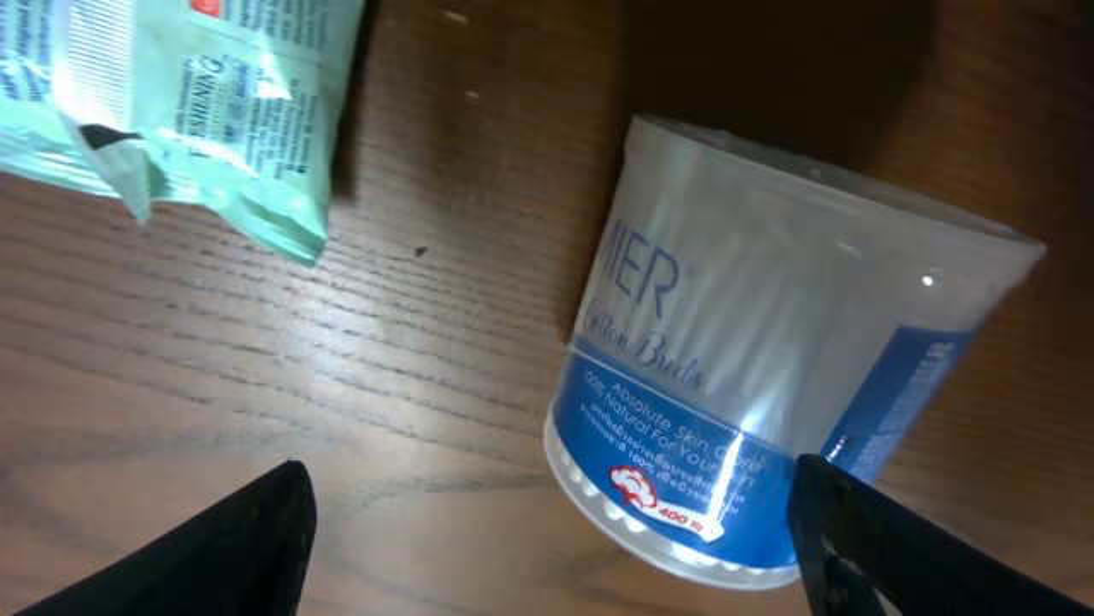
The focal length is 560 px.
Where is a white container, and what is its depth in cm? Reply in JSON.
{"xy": [799, 284], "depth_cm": 10.7}
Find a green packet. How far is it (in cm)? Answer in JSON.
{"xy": [173, 96], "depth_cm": 11.3}
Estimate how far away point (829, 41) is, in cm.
14.9
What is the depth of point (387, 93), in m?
0.140
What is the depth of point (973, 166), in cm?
17.0
